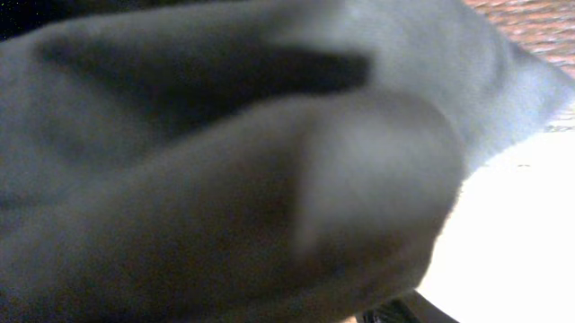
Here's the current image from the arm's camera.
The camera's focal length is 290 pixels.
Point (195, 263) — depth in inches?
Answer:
2.9
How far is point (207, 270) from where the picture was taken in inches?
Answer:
2.9
